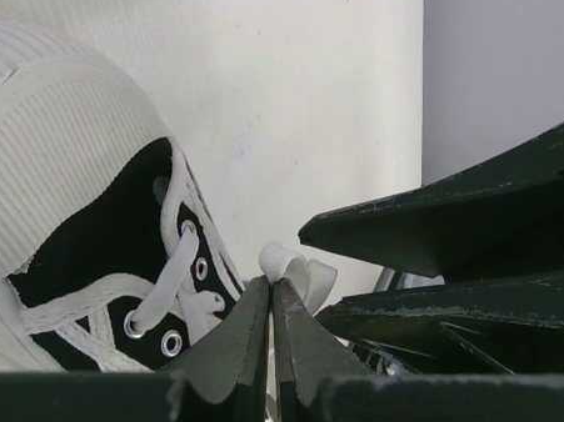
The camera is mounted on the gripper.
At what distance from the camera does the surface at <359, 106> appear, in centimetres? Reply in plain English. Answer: The estimated depth of the surface at <359, 106> from the camera is 47.9 cm.
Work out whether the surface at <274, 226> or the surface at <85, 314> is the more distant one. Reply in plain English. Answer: Looking at the surface at <274, 226> and the surface at <85, 314>, the one further back is the surface at <274, 226>.
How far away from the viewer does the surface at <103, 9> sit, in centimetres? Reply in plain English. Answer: From the lens, the surface at <103, 9> is about 18.8 cm away.
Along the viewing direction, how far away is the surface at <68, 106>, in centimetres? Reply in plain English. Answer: The camera is separated from the surface at <68, 106> by 13.2 cm.
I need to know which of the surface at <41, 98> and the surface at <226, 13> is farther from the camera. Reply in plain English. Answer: Checking the surface at <41, 98> against the surface at <226, 13>, the farther from the camera turns out to be the surface at <226, 13>.
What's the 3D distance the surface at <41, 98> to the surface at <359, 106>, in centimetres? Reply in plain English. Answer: The straight-line distance between the surface at <41, 98> and the surface at <359, 106> is 38.5 cm.
